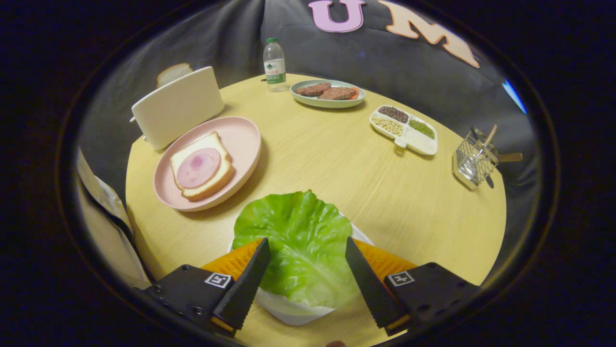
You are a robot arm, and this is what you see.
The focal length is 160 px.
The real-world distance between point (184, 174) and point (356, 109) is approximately 41.2 cm.
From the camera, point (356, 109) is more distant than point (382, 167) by 11.2 cm.
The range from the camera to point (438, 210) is 19.4 cm.
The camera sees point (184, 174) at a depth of 19.2 cm.
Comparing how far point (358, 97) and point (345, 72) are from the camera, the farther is point (345, 72).
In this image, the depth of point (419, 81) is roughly 33.7 cm.
